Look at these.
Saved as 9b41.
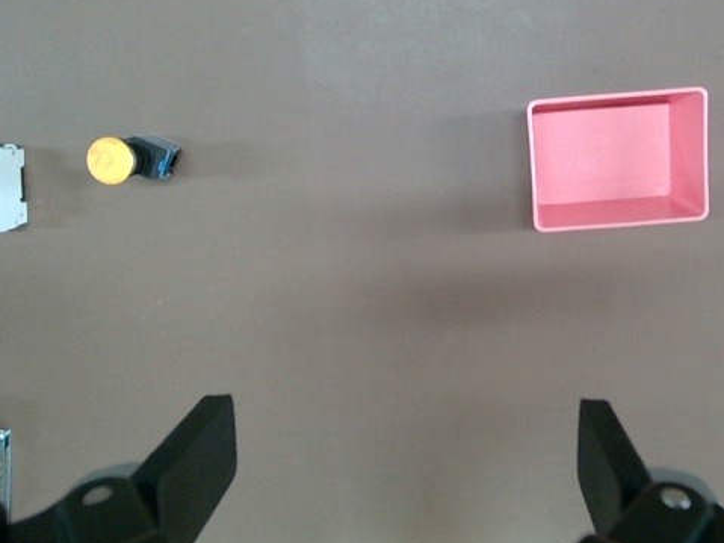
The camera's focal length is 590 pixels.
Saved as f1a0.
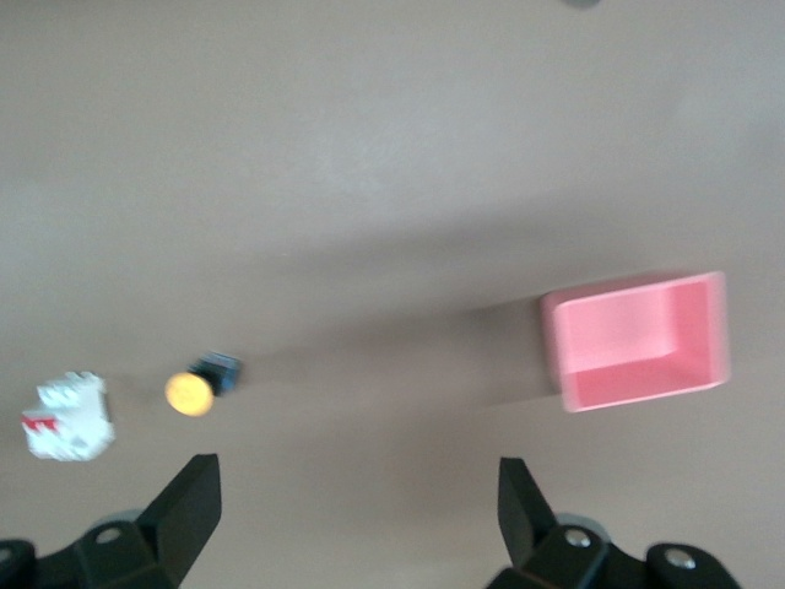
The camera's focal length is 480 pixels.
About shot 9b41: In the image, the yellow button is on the left.
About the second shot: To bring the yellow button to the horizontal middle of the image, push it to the right.
